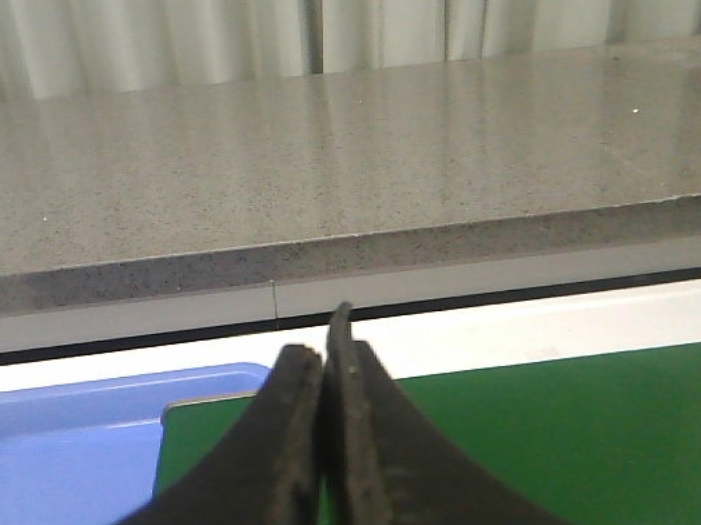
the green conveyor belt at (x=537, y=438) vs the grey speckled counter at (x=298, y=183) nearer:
the green conveyor belt
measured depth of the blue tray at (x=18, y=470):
49.1 cm
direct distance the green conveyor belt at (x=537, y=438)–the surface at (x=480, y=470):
35.1 cm
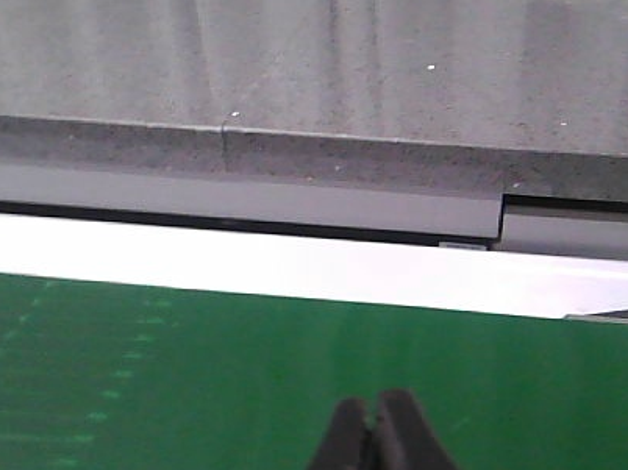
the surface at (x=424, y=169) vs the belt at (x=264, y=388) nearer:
the belt at (x=264, y=388)
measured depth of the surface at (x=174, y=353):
41.6 cm
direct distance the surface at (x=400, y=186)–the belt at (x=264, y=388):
25.5 cm
